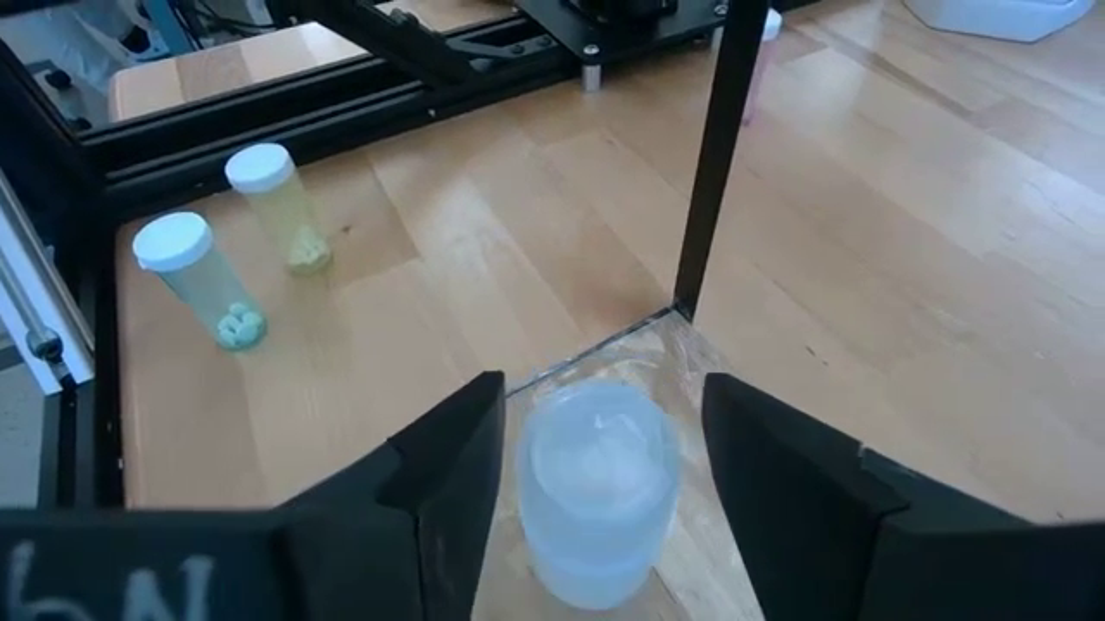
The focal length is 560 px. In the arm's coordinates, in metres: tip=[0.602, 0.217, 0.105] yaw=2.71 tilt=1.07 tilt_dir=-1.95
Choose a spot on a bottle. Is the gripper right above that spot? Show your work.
Bottle: at (175, 249)
Where the gripper would land: (605, 426)
Offset right in the picture ≈ -0.159 m
Offset up in the picture ≈ 0.099 m
Picture right, in the arm's axes = (cos(yaw), sin(yaw)) = (cos(2.71), sin(2.71)) = (-0.908, 0.418)
Picture up, in the arm's axes = (-sin(yaw), cos(yaw)) = (-0.418, -0.908)
Move = offset right · picture right + offset up · picture up = -0.159 · (-0.908, 0.418) + 0.099 · (-0.418, -0.908) = (0.103, -0.156) m
Goal = tip + move = (0.602, 0.217) + (0.103, -0.156) = (0.705, 0.061) m
Distance to move = √(0.103² + (-0.156)²) = 0.187 m
Lined up (within 0.02 m)? 0.187 ≥ 0.02, so no
